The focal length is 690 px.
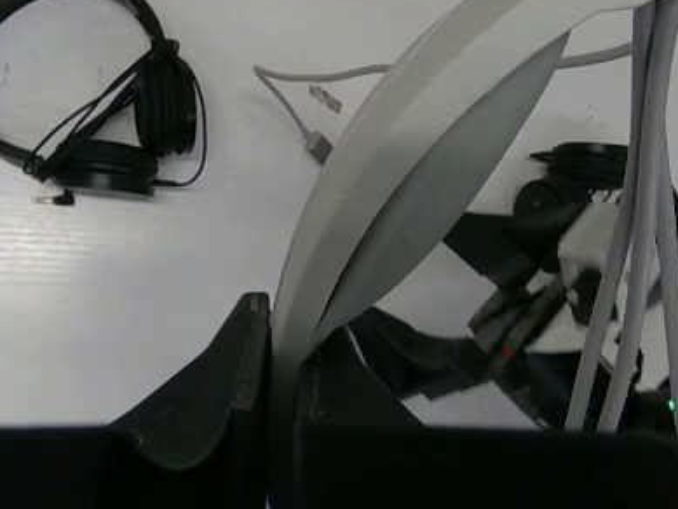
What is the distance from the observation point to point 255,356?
105mm

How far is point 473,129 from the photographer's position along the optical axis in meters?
0.102

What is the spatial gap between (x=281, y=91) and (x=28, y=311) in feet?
0.823

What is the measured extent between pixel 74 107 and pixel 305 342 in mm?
439

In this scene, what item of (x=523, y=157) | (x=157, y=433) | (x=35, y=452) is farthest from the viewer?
(x=523, y=157)

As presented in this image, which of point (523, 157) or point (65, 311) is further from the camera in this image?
point (523, 157)

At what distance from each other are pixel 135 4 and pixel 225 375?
1.443ft

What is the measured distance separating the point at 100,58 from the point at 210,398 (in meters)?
0.463

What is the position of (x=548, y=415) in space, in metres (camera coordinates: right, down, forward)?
(0.115, 0.089, 0.382)

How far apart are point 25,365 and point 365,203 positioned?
447 mm

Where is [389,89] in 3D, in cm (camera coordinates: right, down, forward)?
(0.7, -2.4, 9.9)

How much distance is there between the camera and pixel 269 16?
0.539 meters

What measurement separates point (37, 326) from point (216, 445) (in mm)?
457

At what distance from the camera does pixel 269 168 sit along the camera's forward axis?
537 mm

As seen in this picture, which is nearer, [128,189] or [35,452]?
[35,452]

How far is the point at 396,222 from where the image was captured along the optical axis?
10.6 centimetres

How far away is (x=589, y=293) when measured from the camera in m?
0.324

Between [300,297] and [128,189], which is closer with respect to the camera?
[300,297]

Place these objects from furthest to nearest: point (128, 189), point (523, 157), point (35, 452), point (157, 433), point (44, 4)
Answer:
point (523, 157)
point (44, 4)
point (128, 189)
point (157, 433)
point (35, 452)

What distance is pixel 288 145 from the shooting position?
0.542 meters

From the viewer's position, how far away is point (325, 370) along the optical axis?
0.325 ft

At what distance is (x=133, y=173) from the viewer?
1.463ft

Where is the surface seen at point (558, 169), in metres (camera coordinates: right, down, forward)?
(0.187, -0.072, 0.585)
